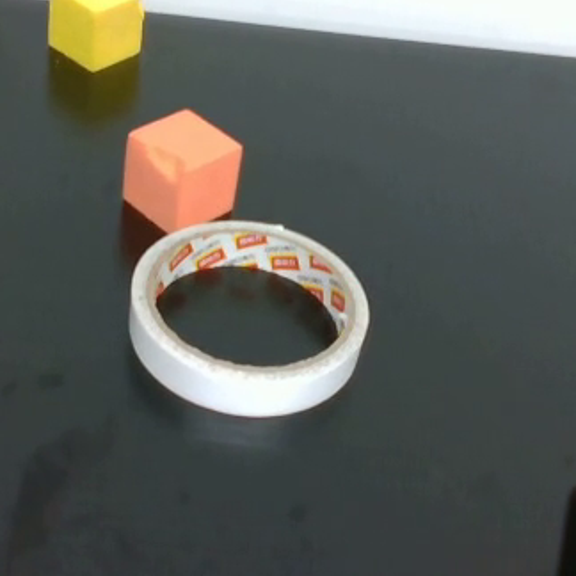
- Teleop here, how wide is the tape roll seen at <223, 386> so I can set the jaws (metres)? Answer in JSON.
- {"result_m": 0.104}
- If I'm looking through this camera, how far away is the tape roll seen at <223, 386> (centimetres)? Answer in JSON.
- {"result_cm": 43.0}
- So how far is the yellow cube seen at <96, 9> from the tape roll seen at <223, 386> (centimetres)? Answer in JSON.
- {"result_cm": 26.1}
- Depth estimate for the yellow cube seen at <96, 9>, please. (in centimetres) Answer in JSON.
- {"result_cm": 59.5}
